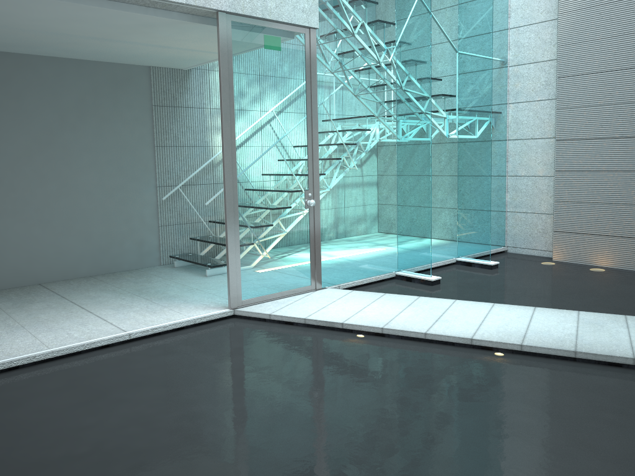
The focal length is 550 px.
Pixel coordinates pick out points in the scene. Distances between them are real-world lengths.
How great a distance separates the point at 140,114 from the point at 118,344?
9.09 ft

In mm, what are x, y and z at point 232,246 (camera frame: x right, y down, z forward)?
(-599, 197, 3859)

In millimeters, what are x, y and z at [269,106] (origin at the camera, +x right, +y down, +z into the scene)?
(-350, -817, 4005)

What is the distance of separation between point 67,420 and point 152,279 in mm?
2651

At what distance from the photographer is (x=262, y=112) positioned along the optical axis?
3.97 metres

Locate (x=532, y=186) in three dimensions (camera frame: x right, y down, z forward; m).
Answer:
(2.35, -0.36, 6.00)

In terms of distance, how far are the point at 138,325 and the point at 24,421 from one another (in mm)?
1197

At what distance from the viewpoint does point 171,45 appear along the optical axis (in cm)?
451

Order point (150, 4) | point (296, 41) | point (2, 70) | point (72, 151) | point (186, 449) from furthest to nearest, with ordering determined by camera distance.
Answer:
point (72, 151) > point (2, 70) > point (296, 41) > point (150, 4) > point (186, 449)

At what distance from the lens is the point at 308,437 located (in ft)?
7.19

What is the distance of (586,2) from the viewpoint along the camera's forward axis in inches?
207

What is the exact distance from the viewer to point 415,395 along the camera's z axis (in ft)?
8.39

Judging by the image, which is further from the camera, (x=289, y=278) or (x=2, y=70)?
(x=2, y=70)

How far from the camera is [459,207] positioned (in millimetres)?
5611

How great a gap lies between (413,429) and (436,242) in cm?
335

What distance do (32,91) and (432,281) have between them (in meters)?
3.82

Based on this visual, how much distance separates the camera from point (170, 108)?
559cm

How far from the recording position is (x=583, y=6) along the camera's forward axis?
5272 mm

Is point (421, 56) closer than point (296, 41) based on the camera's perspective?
No

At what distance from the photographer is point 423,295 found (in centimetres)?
441

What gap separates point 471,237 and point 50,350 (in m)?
3.94

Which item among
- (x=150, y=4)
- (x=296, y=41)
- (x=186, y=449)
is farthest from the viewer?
(x=296, y=41)

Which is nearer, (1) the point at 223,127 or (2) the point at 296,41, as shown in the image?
(1) the point at 223,127
